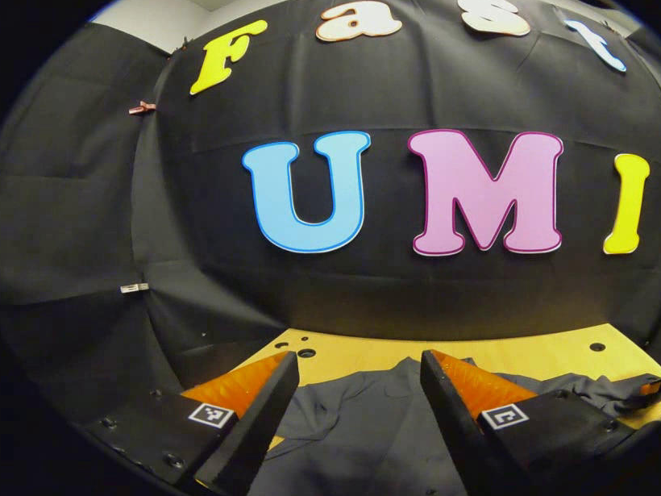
What is the depth value of the surface at (551, 293)? Answer in cm. 21.5 centimeters
Estimate the depth separation of the surface at (272, 335) relative to the surface at (526, 99). Answer in cm. 23.5 centimeters
Taking depth into account, what's the distance between the surface at (551, 293) and the surface at (272, 335)? Answer in cm. 40.8 centimeters
Please verify whether the lens is less than 10 centimeters from the surface at (433, 343). No
